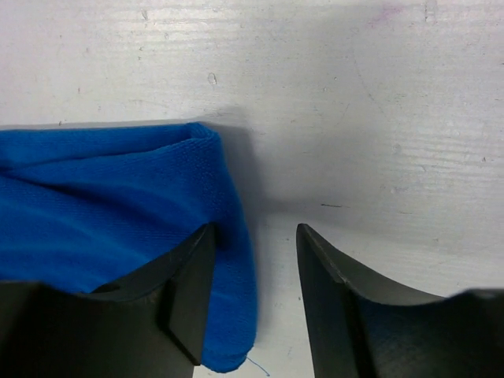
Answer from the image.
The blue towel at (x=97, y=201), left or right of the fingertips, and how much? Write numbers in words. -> Left by nine centimetres
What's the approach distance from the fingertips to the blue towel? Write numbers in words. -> Three centimetres
